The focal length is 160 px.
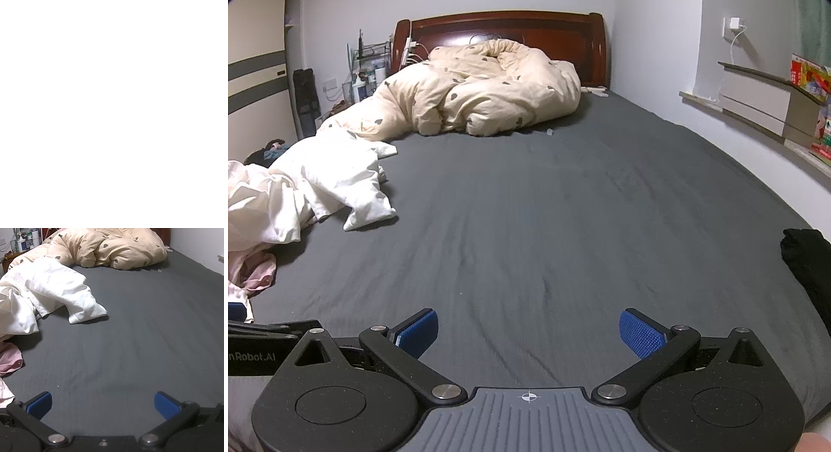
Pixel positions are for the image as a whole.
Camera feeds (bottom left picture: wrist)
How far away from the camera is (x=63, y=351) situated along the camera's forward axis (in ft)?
0.972

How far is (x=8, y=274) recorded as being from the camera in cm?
36.5

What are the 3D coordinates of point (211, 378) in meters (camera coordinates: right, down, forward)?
(0.192, 0.069, 0.255)

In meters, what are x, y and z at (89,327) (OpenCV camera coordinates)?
(-0.051, -0.028, 0.354)

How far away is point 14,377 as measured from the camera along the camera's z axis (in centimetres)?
24.1

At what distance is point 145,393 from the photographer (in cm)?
23.4

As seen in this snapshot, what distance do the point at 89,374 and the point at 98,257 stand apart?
66.2 cm

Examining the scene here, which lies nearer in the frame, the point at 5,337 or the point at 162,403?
the point at 162,403

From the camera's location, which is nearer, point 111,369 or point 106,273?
point 111,369

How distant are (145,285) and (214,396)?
462mm

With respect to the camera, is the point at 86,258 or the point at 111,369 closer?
the point at 111,369

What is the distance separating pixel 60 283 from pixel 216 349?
0.407 m

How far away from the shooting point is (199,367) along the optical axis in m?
0.278

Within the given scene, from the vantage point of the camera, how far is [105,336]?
0.334 meters

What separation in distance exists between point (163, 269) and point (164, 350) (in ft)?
2.140

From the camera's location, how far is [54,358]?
0.923 feet

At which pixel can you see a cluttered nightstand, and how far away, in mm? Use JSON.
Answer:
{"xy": [7, 263], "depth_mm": 1460}

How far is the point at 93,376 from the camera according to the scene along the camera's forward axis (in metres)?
0.256
